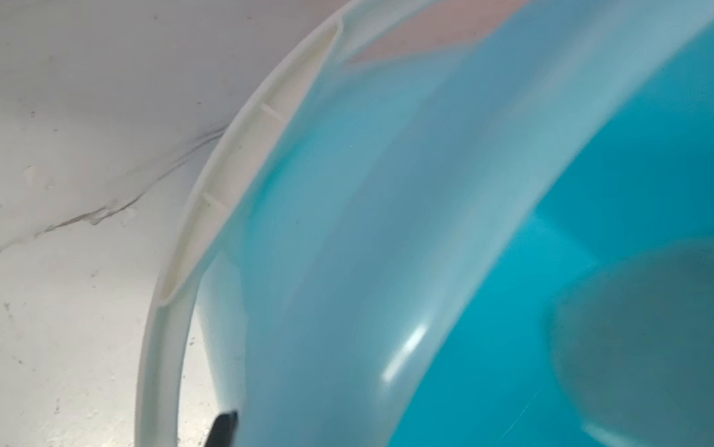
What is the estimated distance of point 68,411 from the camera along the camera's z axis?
22.7cm

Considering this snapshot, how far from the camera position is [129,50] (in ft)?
0.756

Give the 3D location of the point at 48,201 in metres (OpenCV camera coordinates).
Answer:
(-0.167, -0.010, 0.215)

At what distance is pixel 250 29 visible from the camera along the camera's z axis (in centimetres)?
26.4

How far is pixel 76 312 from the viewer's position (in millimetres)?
226

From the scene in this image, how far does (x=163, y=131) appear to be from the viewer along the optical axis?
242mm

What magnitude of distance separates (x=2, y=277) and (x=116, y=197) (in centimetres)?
6.9

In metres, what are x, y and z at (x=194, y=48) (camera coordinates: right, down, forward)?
(-0.098, -0.098, 0.248)

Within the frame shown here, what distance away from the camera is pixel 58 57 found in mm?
213

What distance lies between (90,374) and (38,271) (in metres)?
0.061

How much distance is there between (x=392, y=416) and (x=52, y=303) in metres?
0.230

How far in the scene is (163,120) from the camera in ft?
0.792

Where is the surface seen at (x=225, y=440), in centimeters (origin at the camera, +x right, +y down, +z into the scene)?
(-2.4, 3.6, 7.9)

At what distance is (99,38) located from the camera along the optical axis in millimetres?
222

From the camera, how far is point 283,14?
0.897 feet
